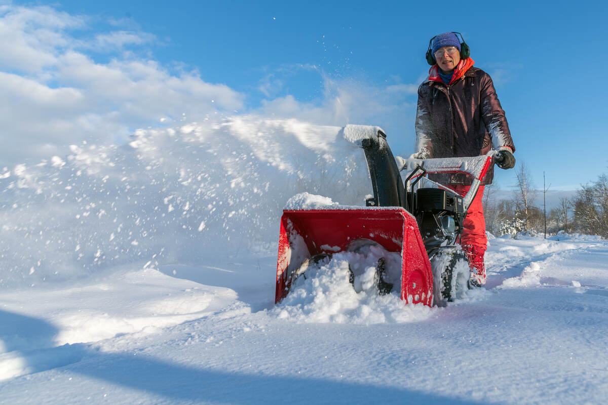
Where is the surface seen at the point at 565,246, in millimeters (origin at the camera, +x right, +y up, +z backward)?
(5610, -950, -7859)

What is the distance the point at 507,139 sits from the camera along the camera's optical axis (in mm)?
3113

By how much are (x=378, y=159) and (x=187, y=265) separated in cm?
299

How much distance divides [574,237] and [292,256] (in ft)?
68.0

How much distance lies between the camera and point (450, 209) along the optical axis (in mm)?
2502

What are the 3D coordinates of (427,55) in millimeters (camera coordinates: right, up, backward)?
(1188, 1412, -3529)

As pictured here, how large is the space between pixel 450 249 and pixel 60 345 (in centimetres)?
229

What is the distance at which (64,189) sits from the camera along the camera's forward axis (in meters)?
5.01

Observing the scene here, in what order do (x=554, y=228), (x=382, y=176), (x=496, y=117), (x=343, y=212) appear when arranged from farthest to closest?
(x=554, y=228) → (x=496, y=117) → (x=382, y=176) → (x=343, y=212)

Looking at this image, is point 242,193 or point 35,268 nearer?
point 35,268

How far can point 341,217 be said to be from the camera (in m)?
2.42

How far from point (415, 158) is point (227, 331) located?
2.15 m

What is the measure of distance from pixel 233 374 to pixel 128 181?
477cm

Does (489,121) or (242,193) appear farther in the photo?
(242,193)

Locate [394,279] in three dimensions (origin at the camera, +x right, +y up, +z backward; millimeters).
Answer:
(587, -498, -2381)

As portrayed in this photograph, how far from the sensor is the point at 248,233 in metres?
6.37

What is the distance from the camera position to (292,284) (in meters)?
2.48

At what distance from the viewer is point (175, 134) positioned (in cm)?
577

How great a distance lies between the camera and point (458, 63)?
332cm

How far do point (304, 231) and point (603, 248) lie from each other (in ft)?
24.4

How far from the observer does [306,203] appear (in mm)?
2379

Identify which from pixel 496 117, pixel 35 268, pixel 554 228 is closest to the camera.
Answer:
pixel 496 117
